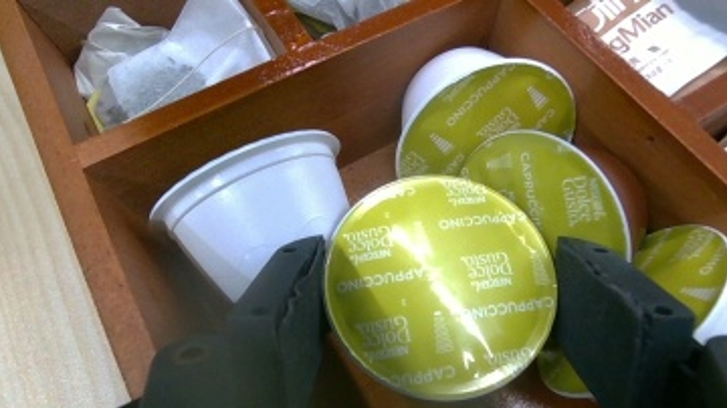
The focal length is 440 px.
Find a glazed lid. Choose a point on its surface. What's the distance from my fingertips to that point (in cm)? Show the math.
Where the fingertips would meet: pixel (435, 267), depth ≈ 11.2 cm
Glazed lid: pixel (441, 279), depth ≈ 8.5 cm
Ahead = object depth − fingertip depth = 8.5 − 11.2 = -2.7 cm
Right of the fingertips ≈ -0.1 cm
Down from the fingertips ≈ 0.1 cm
Total distance = √(ahead² + right² + down²) = √((-2.7)² + (-0.1)² + 0.1²) = 2.7 cm
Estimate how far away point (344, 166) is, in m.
0.15
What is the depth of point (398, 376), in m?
0.08
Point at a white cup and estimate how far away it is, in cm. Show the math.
Pixel: (263, 198)
Opposite edges: (188, 253), (337, 153)
Size in pixels = √((337 − 188)² + (253 − 153)²) = 179 px
Actual size ≈ 4.3 cm
Distance from the camera = focal length × actual size / size in pixels = 440 × 4.3 / 179 = 10.6 cm
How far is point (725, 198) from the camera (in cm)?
9.9
